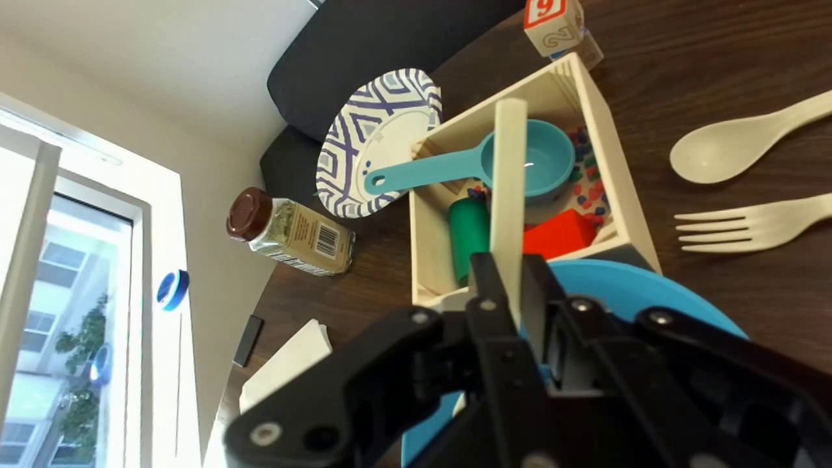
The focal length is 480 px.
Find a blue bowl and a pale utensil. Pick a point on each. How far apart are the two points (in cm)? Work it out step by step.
Blue bowl: at (631, 288), depth ~ 22.2 cm
Pale utensil: at (755, 228), depth ~ 24.5 cm
Offset across the image ~ 7.9 cm
Depth offset = 24.5 - 22.2 = 2.3 cm
Straight-line distance = sqrt(offset across the image**2 + depth offset**2) = sqrt(7.9**2 + 2.3**2) = 8.2 cm
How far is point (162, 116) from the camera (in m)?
1.34
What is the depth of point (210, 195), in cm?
132.7
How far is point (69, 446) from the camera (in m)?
0.93
